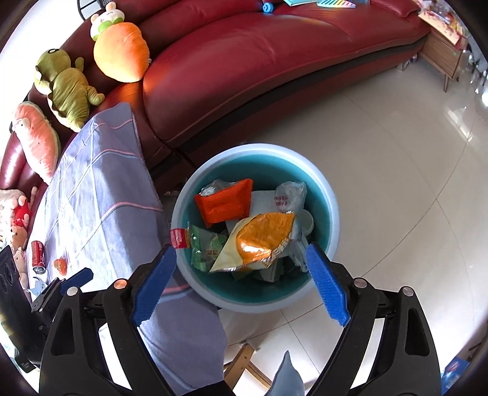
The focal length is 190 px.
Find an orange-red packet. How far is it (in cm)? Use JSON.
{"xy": [225, 204], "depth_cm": 28.8}
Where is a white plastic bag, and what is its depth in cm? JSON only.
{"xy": [289, 194], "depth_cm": 29.1}
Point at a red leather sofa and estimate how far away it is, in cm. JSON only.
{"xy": [275, 61], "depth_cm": 40.5}
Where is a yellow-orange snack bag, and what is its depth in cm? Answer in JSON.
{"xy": [262, 241], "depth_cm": 22.2}
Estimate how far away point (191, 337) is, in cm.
16.1
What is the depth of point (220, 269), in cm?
24.2
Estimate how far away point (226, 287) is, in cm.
25.0
